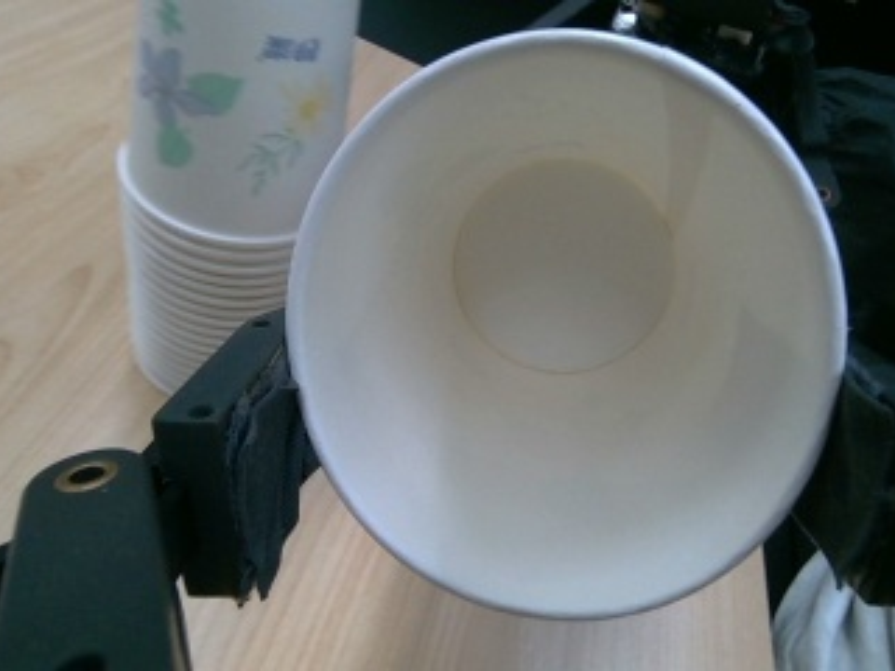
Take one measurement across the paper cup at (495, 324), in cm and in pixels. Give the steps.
Real size ≈ 7.5 cm
Endpoints: (286, 324), (843, 324)
Apparent size = 843 - 286 = 557 px
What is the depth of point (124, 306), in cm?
26.9
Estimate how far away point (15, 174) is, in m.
0.296
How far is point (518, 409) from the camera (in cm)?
12.6
